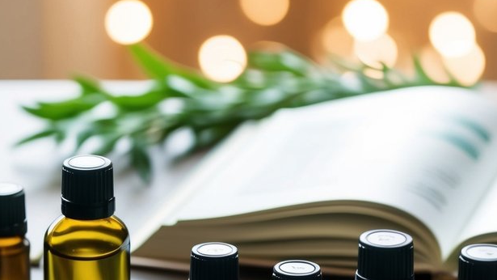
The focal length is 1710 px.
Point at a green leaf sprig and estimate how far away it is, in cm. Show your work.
Position in the image: (203, 99)
Edges: (18, 142), (454, 80)
Apparent size = sqrt((454 - 18)**2 + (142 - 80)**2) = 440 px
Real size ~ 28.8 cm
Depth = focal length * real size / apparent size = 1710 * 28.8 / 440 = 111.9 cm
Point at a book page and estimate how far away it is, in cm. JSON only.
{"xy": [360, 158], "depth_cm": 91.3}
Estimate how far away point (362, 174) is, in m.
0.89
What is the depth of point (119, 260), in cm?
76.3
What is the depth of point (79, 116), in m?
1.11
